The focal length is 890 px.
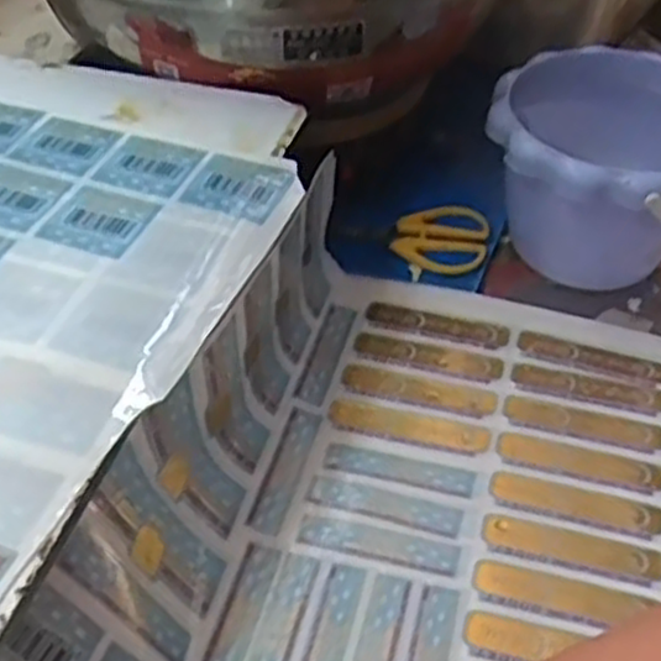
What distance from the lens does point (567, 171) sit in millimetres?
510

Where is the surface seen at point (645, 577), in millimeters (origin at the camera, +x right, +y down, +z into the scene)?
(162, 127, 448)

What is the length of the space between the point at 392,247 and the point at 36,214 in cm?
25.7

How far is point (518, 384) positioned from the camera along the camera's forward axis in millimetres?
539

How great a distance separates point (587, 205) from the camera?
0.525 m

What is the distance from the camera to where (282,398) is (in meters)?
0.526

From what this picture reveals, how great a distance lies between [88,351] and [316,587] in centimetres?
16.6

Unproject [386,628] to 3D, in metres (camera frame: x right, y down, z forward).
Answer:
(0.027, 0.145, 0.430)

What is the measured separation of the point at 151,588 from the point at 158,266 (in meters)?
0.147

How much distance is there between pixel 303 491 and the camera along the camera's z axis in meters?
0.485

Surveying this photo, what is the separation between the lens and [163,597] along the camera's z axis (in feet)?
1.345

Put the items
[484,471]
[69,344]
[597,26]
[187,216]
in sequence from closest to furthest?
[69,344] → [187,216] → [484,471] → [597,26]

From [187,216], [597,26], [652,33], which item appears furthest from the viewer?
[652,33]

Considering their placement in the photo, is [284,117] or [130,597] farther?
[284,117]

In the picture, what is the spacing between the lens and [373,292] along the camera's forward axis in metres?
0.596

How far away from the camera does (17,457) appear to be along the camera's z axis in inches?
13.61

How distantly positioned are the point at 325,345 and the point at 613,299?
20.0 cm

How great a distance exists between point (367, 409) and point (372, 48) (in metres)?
0.208

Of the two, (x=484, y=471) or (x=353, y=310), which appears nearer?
(x=484, y=471)

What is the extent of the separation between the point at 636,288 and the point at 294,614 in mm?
327

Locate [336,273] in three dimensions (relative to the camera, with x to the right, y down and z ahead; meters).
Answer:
(0.004, -0.038, 0.595)

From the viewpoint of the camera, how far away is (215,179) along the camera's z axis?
0.460m

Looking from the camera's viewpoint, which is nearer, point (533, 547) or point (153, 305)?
point (153, 305)
